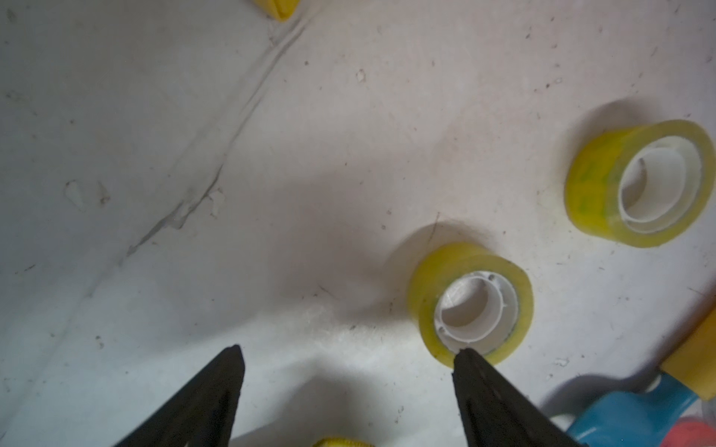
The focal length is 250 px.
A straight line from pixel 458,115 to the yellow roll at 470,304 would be 8cm long.
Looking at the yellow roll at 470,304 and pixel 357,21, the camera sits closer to pixel 357,21.
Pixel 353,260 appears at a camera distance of 11cm.
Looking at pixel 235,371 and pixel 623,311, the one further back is pixel 623,311.
